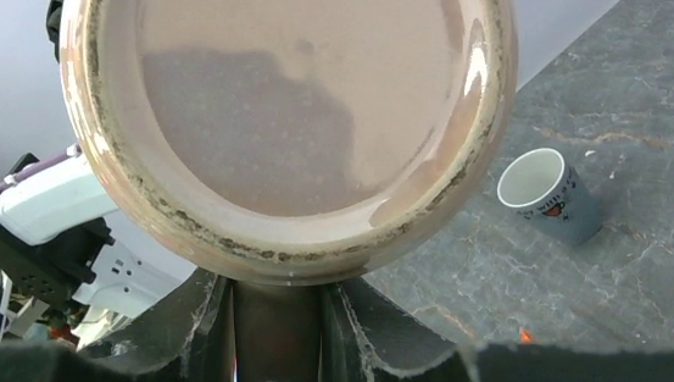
**Question:** Depth check: is pixel (188, 158) in front of pixel (583, 155) from the camera's point of view?
**Answer:** yes

**Question:** camera to pixel (43, 3) distance pls
**Answer:** That's 67.3 centimeters.

**Question:** Tell me if pixel (488, 48) is beyond 22 centimeters from the camera.
**Answer:** no

**Question:** Estimate the camera's range to pixel (122, 188).
**Answer:** Roughly 8.6 centimeters from the viewpoint.

**Question:** Please compute the straight-line distance between pixel (122, 188) and pixel (43, 3).
**Answer:** 73.5 centimeters or so.

**Question:** Give me the direct distance from pixel (188, 158) to pixel (583, 155).
**Answer:** My estimate is 60.1 centimeters.

